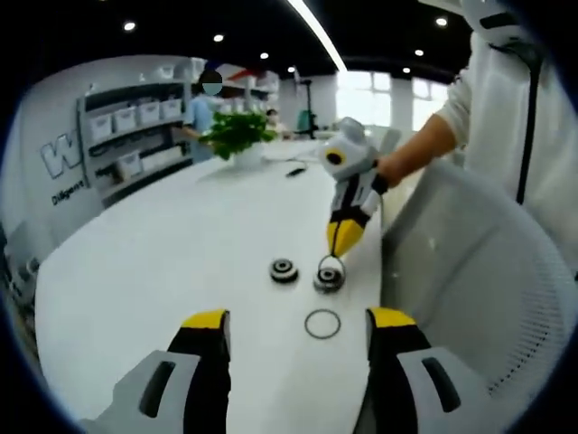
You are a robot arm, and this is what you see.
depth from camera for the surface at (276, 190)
61.5 cm
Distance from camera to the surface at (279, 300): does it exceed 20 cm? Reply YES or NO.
YES
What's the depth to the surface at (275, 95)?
391.2 cm
